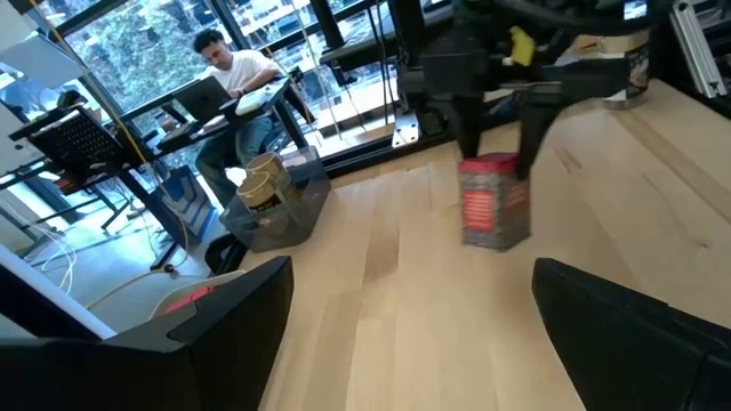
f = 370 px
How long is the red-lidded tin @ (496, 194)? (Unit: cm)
About 8.7 cm.
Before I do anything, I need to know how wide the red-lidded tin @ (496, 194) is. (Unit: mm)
I'd say 60 mm.
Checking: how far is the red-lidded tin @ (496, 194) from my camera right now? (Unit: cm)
It's about 31.9 cm away.
